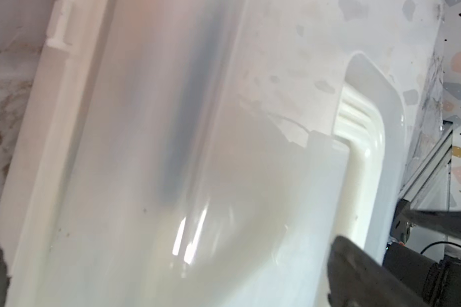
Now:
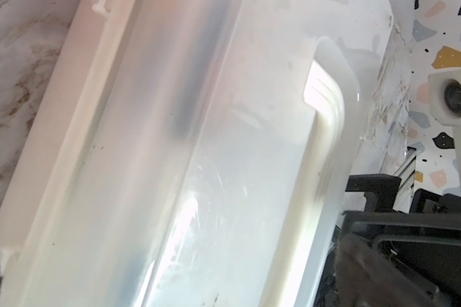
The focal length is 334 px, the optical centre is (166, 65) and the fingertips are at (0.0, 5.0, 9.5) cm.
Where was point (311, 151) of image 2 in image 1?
[346, 195]
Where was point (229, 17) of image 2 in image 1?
[224, 38]
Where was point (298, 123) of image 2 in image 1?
[329, 169]
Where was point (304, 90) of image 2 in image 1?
[334, 122]
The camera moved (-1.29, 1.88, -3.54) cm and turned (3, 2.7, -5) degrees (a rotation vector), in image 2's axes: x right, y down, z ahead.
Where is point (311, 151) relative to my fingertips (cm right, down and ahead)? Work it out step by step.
In image 1: (346, 195)
Lens distortion: small
Without the rotation = (346, 195) rotated by (-3, -2.7, 5) degrees = (317, 227)
Parallax in y = 227 − 151 = 76 px
Pixels from centre = 227 − 65 = 162 px
Depth = (focal length × move down − pixels from centre × move ahead) / parallax = (334 × 1.88 − 162 × (-3.54)) / 76 = (627.92 − (-573.48)) / 76 = 1201.4 / 76 = 15.8 cm
Right of the camera ≈ 6.8 cm
Down from the camera ≈ 3.8 cm
Offset = (right, down, depth) − fingertips = (6.8, 3.8, 15.8) − (0.0, 5.0, 9.5) = (6.8, -1.2, 6.3) cm
Would the fingertips close on that exact spot? no
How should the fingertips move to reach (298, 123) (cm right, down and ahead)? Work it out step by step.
In image 1: (329, 169)
Lens distortion: small
Without the rotation = (329, 169) rotated by (-3, -2.7, 5) degrees = (302, 199)
Parallax in y = 199 − 123 = 76 px
Pixels from centre = 199 − 65 = 134 px
Depth = (focal length × move down − pixels from centre × move ahead) / parallax = (334 × 1.88 − 134 × (-3.54)) / 76 = (627.92 − (-474.36)) / 76 = 1102.28 / 76 = 14.5 cm
Right of the camera = (x − centre x) × depth / focal length = (298 − 166) × 14.5 / 334 = 5.7 cm
Down from the camera = (y − centre y) × depth / focal length = (123 − 65) × 14.5 / 334 = 2.5 cm
Offset = (right, down, depth) − fingertips = (5.7, 2.5, 14.5) − (0.0, 5.0, 9.5) = (5.7, -2.5, 5.0) cm
Would the fingertips close on that exact spot? no
